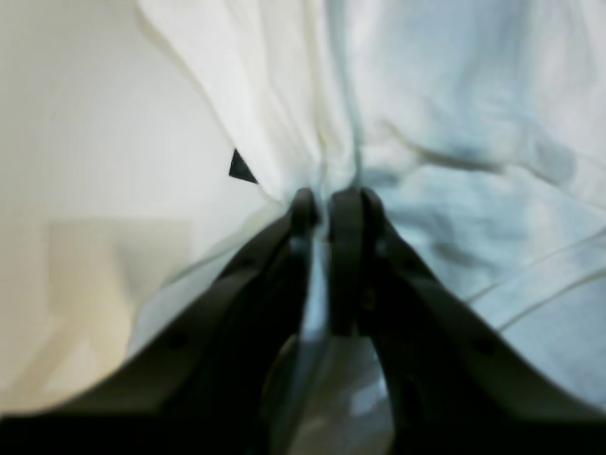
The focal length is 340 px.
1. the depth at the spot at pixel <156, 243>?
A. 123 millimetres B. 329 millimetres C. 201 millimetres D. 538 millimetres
A.
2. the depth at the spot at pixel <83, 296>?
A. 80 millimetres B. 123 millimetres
B.
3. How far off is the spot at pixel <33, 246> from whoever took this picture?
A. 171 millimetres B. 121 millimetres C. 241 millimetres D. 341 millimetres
B.
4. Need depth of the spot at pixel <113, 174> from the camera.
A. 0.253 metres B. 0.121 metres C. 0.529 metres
B.
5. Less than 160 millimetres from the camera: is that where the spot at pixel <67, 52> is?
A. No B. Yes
B.
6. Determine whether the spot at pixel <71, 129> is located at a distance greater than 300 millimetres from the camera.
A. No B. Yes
A.
